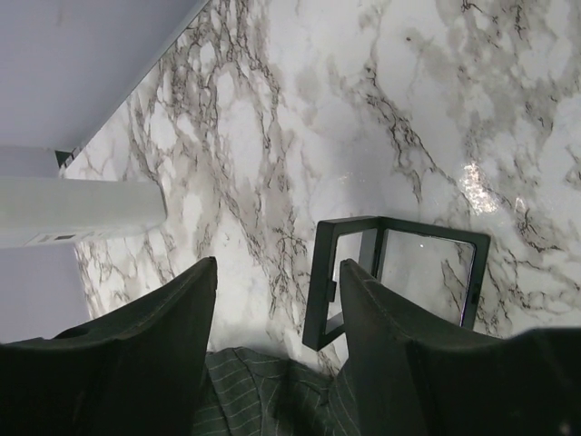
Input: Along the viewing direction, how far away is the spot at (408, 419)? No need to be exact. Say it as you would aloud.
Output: three inches
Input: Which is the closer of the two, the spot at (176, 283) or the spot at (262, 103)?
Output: the spot at (176, 283)
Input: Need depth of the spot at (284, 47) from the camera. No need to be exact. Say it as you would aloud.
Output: eleven inches
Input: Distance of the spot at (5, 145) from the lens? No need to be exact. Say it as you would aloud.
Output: twenty-one inches
